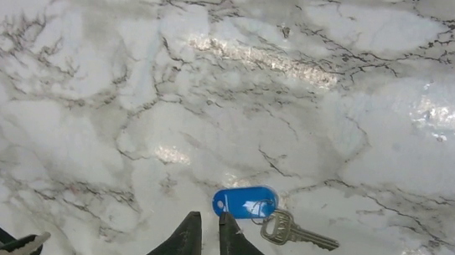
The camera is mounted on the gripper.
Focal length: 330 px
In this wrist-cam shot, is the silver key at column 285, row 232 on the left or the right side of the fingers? right
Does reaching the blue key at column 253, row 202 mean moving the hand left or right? right
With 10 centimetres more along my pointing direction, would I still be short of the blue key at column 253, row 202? no
